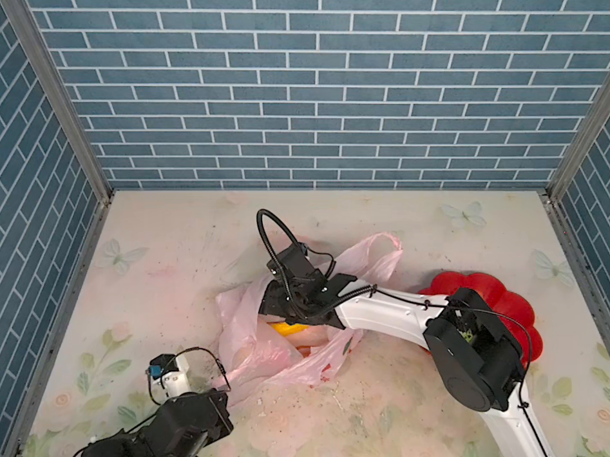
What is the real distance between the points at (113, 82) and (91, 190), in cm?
32.7
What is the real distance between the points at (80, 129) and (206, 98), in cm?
31.0
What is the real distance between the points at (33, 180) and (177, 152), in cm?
33.1
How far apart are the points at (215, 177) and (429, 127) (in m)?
0.556
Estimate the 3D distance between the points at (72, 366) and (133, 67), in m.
0.623
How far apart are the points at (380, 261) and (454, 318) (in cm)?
25.2
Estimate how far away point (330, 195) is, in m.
1.233
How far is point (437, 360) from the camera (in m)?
0.569
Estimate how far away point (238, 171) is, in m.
1.233
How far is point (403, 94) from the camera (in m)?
1.049
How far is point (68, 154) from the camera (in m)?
1.113
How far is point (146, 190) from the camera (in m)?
1.260
